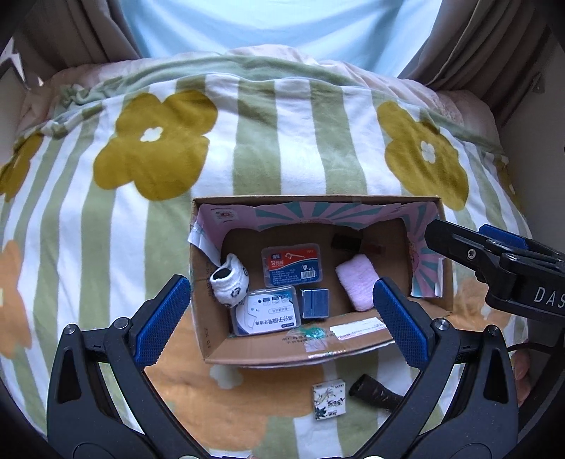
Question: Compare the depth of the cardboard box @ column 292, row 353 and the surface at column 363, row 257. Which is farther?
Answer: the surface at column 363, row 257

Question: What's the distance to the surface at column 212, row 164 from the camera position? Round it. Say it as you would aloud.
Answer: thirty-two centimetres

Question: does the surface at column 356, row 170 sit further than 17 centimetres away from the lens
Answer: yes

Question: Estimate the distance from the camera to the surface at column 440, row 149. Round it. Say it as you would aloud.
Answer: thirty-nine centimetres

Question: In this picture, how far from the camera is the surface at column 368, row 243? Round it. Say it as you would aloud.
Answer: thirty-one centimetres

Question: what is distance of the surface at column 321, row 116 to the camera
Round it. Say it as you would aloud.
Answer: thirty-nine centimetres

Question: How far is the surface at column 453, row 173 from me, looking through this camera? Round it. Say it as you would aloud.
Answer: thirty-seven centimetres

